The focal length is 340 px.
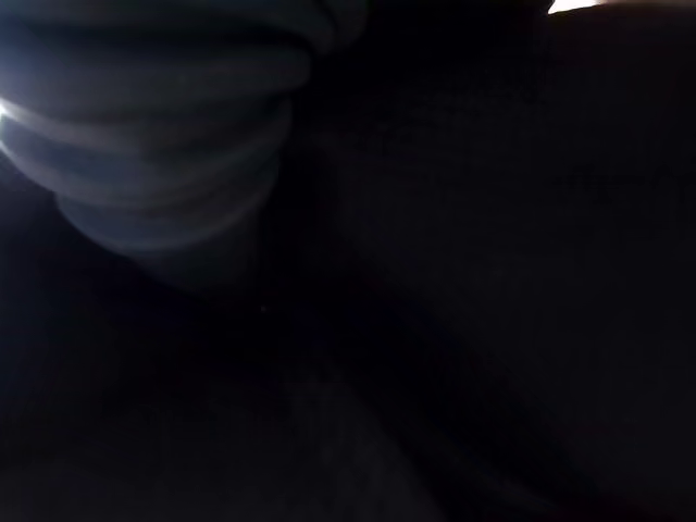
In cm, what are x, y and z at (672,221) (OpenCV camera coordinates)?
(6.6, -1.1, 6.6)

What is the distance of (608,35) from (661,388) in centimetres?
7.1

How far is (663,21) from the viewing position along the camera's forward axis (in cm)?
6.2

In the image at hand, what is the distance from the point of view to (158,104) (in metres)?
0.044

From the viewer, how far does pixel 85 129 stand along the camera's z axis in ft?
0.148

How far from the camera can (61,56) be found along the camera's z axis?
37 millimetres

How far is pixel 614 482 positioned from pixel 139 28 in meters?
0.113

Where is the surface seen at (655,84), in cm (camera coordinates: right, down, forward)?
(6.2, -3.7, 6.5)

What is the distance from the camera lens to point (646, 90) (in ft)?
0.215

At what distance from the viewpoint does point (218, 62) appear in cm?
4.2

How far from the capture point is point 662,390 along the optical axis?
0.069 meters

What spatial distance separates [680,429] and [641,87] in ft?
0.226

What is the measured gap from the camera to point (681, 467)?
0.225 ft

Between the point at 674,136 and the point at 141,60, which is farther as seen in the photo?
the point at 674,136

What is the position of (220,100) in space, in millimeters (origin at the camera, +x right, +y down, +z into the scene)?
(-15, -24, 47)

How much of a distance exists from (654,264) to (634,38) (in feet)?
0.145

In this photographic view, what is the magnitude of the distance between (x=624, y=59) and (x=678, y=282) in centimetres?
4.5

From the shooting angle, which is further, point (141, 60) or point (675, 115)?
point (675, 115)

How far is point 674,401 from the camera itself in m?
0.068

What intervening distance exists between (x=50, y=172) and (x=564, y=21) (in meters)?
0.095
